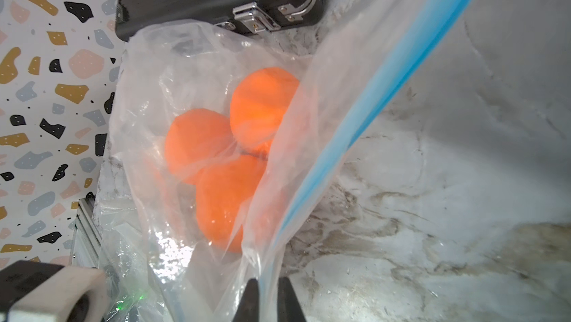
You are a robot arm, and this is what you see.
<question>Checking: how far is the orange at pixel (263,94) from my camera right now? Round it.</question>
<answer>Roughly 17 centimetres.</answer>
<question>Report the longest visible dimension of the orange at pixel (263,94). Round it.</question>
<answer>Roughly 6 centimetres.</answer>
